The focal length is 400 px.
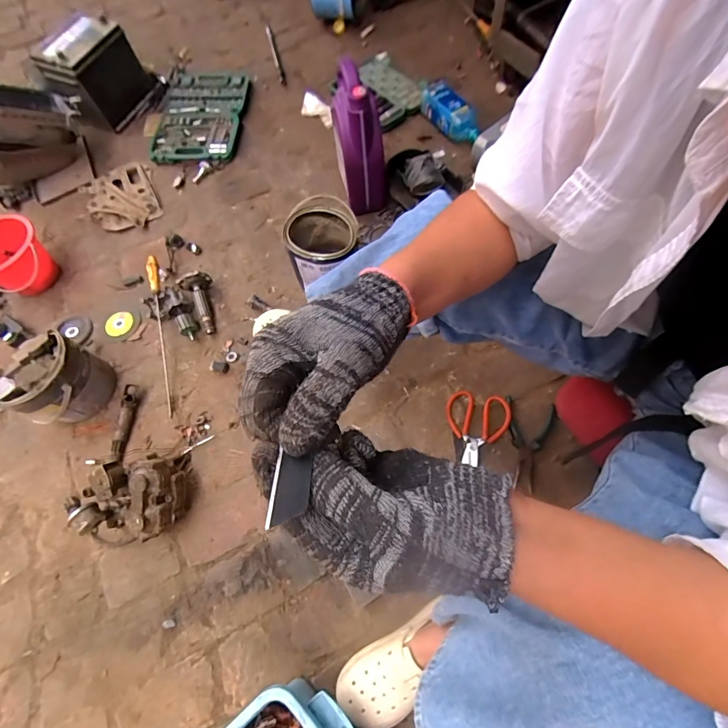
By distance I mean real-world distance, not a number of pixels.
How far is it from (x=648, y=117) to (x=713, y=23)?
44mm

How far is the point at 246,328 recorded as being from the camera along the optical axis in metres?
0.933

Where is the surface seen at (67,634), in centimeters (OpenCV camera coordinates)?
(-52.4, 47.8, 70.3)

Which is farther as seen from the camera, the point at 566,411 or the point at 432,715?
the point at 566,411

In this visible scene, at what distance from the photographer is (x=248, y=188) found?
43.31 inches

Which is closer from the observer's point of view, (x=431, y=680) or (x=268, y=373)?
(x=268, y=373)

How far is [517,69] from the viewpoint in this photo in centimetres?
116.8

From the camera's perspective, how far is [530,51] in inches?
44.12

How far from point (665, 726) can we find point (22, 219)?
133.4 cm

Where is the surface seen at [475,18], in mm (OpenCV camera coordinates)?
(371, -1148, 1338)

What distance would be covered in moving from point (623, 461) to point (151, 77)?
1579 millimetres

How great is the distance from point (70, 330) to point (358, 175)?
2.527 feet

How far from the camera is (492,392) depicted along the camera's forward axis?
2.727 ft

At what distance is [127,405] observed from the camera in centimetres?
85.3

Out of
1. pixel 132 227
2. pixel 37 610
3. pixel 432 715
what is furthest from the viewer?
pixel 132 227

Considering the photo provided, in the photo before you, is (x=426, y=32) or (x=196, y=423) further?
(x=426, y=32)

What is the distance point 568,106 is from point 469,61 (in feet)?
4.319

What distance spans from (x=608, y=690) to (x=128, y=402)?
0.906 metres

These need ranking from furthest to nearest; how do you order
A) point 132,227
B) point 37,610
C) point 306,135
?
1. point 306,135
2. point 132,227
3. point 37,610

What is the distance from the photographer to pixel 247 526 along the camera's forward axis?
75.9 centimetres

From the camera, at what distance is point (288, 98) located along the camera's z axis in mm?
1253

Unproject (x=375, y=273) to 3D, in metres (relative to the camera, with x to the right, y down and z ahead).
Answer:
(0.008, -0.058, 0.257)

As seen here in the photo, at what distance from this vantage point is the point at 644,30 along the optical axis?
0.204 m
